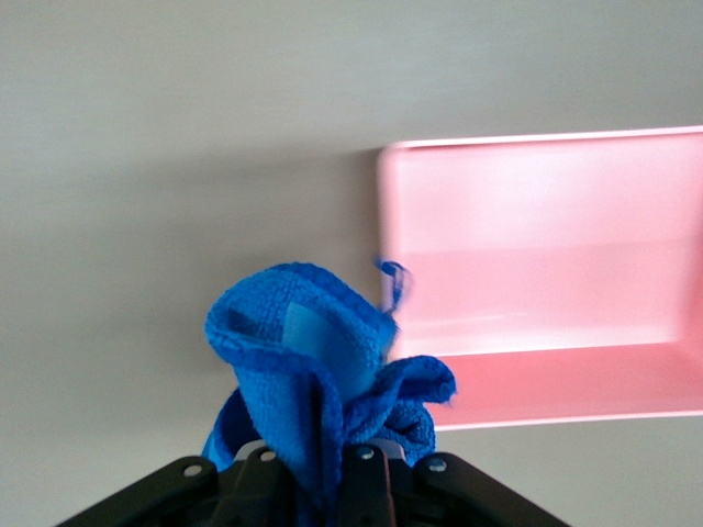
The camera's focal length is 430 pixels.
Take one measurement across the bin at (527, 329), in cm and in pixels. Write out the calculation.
Physical span ~ 24.7 cm
Opposite edges: (538, 137), (553, 422)
Span in the image = sqrt((553 - 538)**2 + (422 - 137)**2) = 285 px
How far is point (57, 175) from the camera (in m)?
0.375
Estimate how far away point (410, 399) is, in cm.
16.8
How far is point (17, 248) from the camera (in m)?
0.397
